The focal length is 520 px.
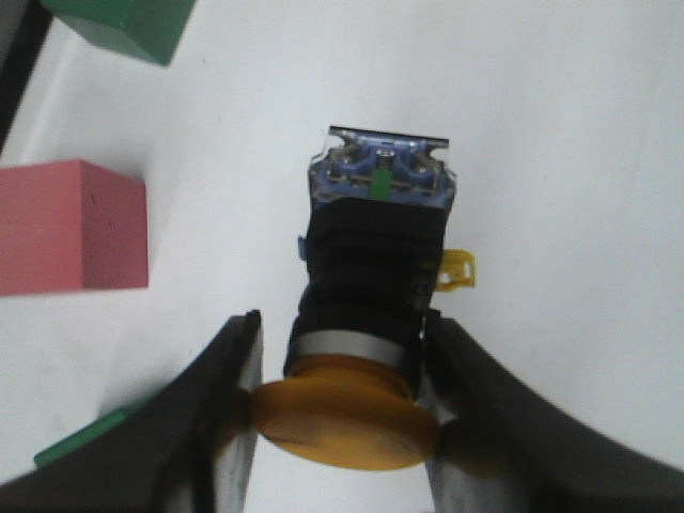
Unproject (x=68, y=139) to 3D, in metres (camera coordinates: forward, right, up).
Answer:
(0.298, -0.154, 0.053)

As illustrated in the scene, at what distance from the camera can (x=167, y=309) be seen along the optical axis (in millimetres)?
280

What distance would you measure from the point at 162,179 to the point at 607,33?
243mm

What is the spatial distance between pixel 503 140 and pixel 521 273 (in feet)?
0.222

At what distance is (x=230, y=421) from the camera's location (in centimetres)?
9.0

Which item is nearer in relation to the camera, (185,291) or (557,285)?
(557,285)

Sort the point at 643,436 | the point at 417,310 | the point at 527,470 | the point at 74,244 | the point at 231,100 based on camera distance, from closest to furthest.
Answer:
the point at 527,470, the point at 417,310, the point at 74,244, the point at 643,436, the point at 231,100

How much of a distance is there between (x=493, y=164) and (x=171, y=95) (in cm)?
17.9

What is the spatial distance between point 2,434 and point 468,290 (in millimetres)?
260

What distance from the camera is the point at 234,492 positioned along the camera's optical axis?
98 mm

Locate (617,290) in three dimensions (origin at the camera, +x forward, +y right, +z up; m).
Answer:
(0.255, 0.132, -0.028)

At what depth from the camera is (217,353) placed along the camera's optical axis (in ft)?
0.330

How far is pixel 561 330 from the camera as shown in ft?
0.842

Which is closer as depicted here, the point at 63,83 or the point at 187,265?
the point at 187,265

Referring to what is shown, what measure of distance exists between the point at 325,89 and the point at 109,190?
0.397 ft

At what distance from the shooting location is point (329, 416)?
91 millimetres

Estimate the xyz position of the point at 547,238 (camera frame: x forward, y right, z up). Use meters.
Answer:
(0.261, 0.101, -0.003)

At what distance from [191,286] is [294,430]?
0.195m

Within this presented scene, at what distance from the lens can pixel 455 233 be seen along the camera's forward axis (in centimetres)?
26.7

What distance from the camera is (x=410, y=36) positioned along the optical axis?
0.281 m

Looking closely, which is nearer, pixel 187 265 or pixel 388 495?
pixel 388 495

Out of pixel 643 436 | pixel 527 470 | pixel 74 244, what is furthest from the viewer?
pixel 643 436

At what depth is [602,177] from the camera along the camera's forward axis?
0.854 ft
